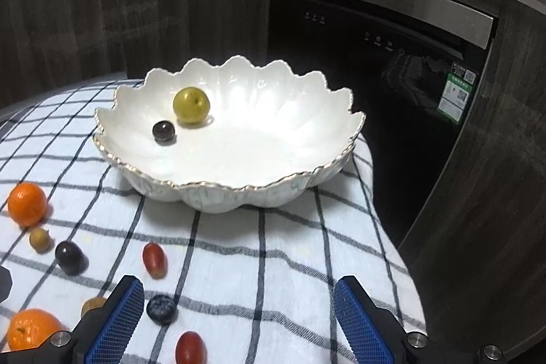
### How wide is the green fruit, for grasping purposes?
4.6 cm

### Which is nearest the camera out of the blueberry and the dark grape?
The blueberry

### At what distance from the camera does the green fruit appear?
34.6 cm

